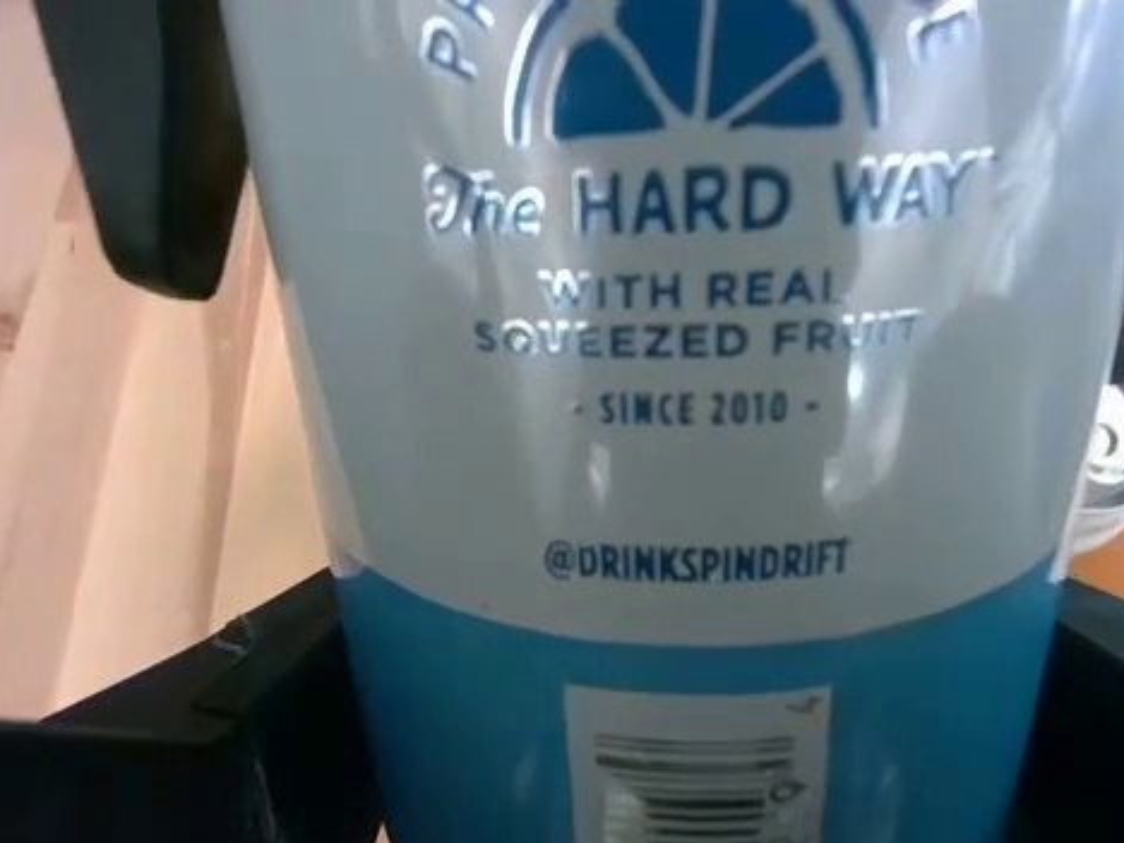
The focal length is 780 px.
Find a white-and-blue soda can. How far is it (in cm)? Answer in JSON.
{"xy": [704, 241], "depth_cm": 4.4}
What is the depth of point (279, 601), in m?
0.078
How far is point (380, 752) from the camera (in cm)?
7.2
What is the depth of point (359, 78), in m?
0.045
